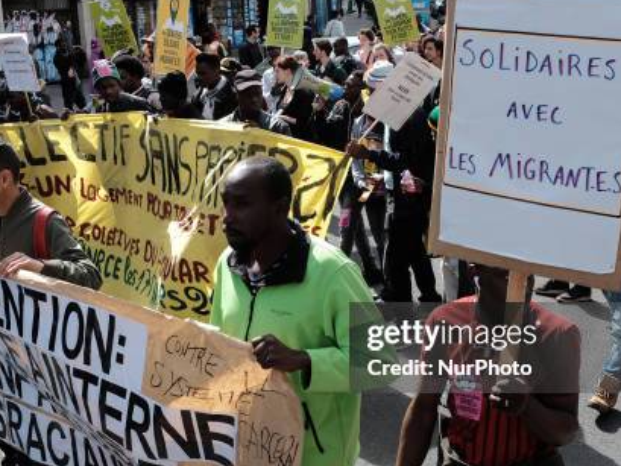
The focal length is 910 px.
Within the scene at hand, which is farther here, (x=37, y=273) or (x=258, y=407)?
(x=37, y=273)

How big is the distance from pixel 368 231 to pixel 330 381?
271 inches

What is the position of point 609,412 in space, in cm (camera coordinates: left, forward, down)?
(-166, 513, 99)

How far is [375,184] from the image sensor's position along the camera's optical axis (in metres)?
7.03

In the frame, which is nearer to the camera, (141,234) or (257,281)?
(257,281)

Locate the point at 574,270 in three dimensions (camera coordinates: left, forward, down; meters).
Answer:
(-0.70, 2.46, 0.10)

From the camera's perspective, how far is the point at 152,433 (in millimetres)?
2912

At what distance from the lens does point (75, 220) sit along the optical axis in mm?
5828

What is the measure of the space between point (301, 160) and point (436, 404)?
2507mm

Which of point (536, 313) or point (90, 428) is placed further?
point (90, 428)

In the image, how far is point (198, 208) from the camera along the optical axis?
5.14 metres

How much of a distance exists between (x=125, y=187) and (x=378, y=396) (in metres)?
2.03

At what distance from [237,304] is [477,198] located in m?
0.82

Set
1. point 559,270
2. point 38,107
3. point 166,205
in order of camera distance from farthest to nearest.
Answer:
point 38,107 → point 166,205 → point 559,270

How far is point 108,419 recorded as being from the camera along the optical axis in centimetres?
304

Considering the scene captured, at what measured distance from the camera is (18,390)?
3.56 m

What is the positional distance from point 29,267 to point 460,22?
182 centimetres

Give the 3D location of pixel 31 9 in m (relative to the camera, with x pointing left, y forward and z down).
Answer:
(8.37, 27.02, -6.69)

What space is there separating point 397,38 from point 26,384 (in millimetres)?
10460

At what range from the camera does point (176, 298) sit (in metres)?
4.99

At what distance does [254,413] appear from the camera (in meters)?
2.71

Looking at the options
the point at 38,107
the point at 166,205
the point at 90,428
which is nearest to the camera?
the point at 90,428

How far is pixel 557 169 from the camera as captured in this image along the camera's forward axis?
2.42 m
